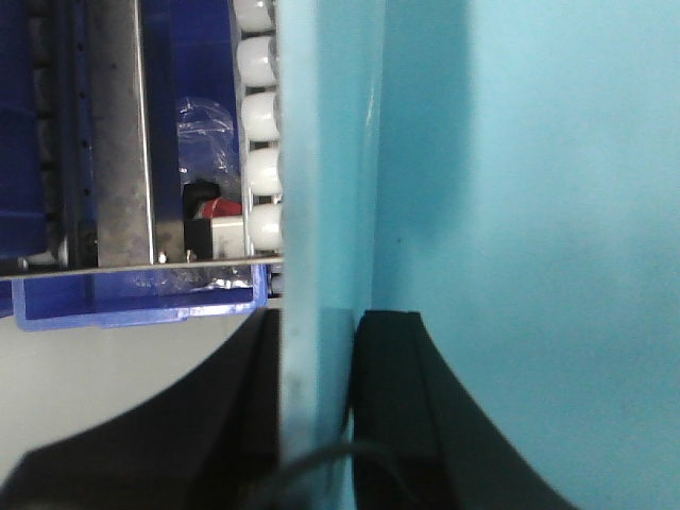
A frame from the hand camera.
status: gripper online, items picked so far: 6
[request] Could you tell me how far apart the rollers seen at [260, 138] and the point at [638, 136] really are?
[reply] 143 mm
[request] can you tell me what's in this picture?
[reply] it's a close-up with black gripper fingers at the bottom, a large smooth surface on the right, and a row of small rollers, a metal bar and some bins on the left.
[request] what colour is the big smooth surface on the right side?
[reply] light blue
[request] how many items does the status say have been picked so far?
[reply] 6 items
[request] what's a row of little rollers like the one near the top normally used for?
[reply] they let items roll or slide along easily.
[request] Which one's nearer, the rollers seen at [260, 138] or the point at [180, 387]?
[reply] the point at [180, 387]
